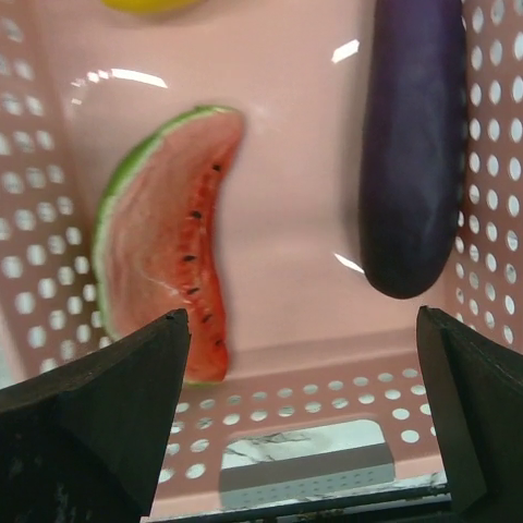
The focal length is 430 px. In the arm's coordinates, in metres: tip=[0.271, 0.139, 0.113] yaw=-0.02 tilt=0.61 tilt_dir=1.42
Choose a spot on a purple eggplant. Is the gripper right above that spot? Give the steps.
Purple eggplant: at (413, 146)
Going straight down, the gripper lands at: (296, 254)
Gap right in the image ≈ 0.053 m
Gap up in the image ≈ 0.058 m
Image right, in the arm's axes = (cos(yaw), sin(yaw)) = (cos(-0.02), sin(-0.02)) = (1.000, -0.020)
Image up, in the arm's axes = (-sin(yaw), cos(yaw)) = (0.020, 1.000)
Move = gap right × image right + gap up × image up = 0.053 × (1.000, -0.020) + 0.058 × (0.020, 1.000) = (0.054, 0.057) m
New position = tip + move = (0.271, 0.139) + (0.054, 0.057) = (0.325, 0.196) m
Distance to move = √(0.054² + 0.057²) = 0.079 m
Lined up (within 0.02 m)? 0.079 ≥ 0.02, so no
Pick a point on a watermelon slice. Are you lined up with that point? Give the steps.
Watermelon slice: at (155, 269)
Going straight down, the gripper lands at: (296, 254)
Gap right in the image ≈ -0.069 m
Gap up in the image ≈ 0.003 m
Image right, in the arm's axes = (cos(yaw), sin(yaw)) = (cos(-0.02), sin(-0.02)) = (1.000, -0.020)
Image up, in the arm's axes = (-sin(yaw), cos(yaw)) = (0.020, 1.000)
Move = gap right × image right + gap up × image up = -0.069 × (1.000, -0.020) + 0.003 × (0.020, 1.000) = (-0.069, 0.004) m
New position = tip + move = (0.271, 0.139) + (-0.069, 0.004) = (0.202, 0.143) m
Distance to move = √((-0.069)² + 0.004²) = 0.069 m
Lined up (within 0.02 m)? 0.069 ≥ 0.02, so no
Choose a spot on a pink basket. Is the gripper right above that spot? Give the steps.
Pink basket: at (74, 76)
Going straight down, the gripper lands at: (296, 254)
Gap right in the image ≈ -0.102 m
Gap up in the image ≈ 0.093 m
Image right, in the arm's axes = (cos(yaw), sin(yaw)) = (cos(-0.02), sin(-0.02)) = (1.000, -0.020)
Image up, in the arm's axes = (-sin(yaw), cos(yaw)) = (0.020, 1.000)
Move = gap right × image right + gap up × image up = -0.102 × (1.000, -0.020) + 0.093 × (0.020, 1.000) = (-0.100, 0.095) m
New position = tip + move = (0.271, 0.139) + (-0.100, 0.095) = (0.171, 0.234) m
Distance to move = √((-0.100)² + 0.095²) = 0.138 m
Lined up (within 0.02 m)? 0.138 ≥ 0.02, so no
